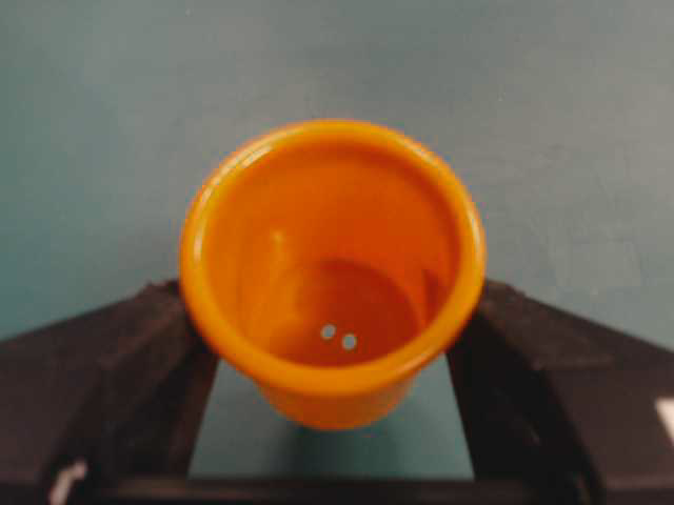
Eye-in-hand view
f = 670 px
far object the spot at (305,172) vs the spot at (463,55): spot at (463,55)
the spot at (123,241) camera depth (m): 0.19
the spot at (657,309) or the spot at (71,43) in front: spot at (657,309)
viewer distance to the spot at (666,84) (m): 0.20
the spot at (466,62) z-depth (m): 0.20
